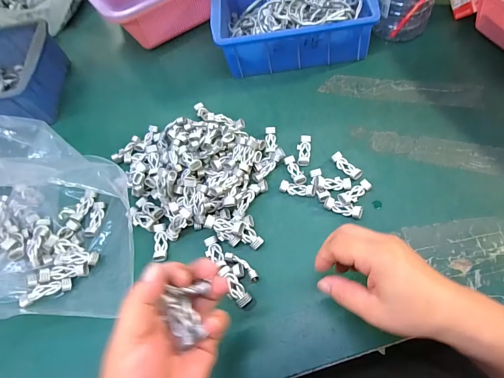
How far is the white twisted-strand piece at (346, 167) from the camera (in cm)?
38.5
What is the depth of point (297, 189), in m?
0.372
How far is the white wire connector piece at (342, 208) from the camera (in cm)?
35.7
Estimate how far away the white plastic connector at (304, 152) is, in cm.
40.6
